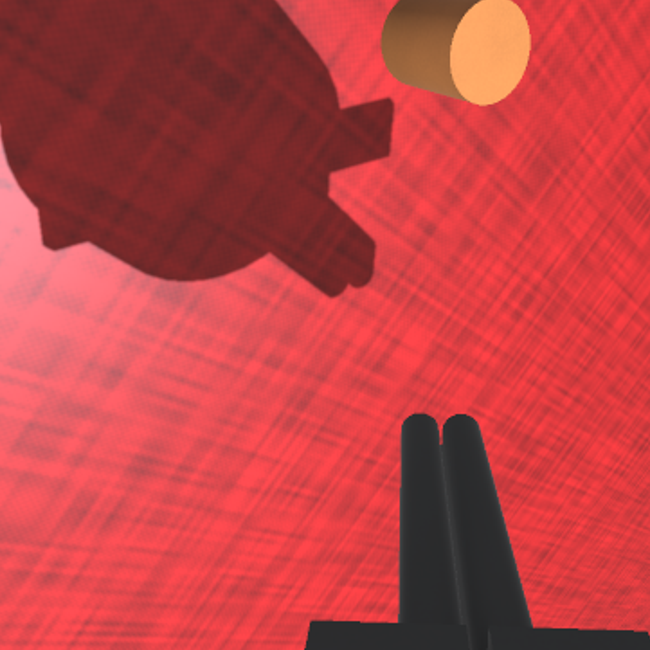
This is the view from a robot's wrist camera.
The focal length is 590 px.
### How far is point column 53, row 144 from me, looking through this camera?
Roughly 151 millimeters from the viewpoint.

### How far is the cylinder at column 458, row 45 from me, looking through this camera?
Roughly 144 millimeters from the viewpoint.

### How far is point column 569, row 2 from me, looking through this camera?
Roughly 193 millimeters from the viewpoint.

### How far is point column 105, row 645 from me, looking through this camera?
Roughly 240 millimeters from the viewpoint.

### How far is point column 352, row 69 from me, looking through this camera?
Roughly 172 millimeters from the viewpoint.

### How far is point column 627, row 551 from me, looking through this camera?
Roughly 438 millimeters from the viewpoint.

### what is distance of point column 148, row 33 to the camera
Approximately 147 millimeters.

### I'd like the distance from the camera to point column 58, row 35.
Approximately 140 millimeters.

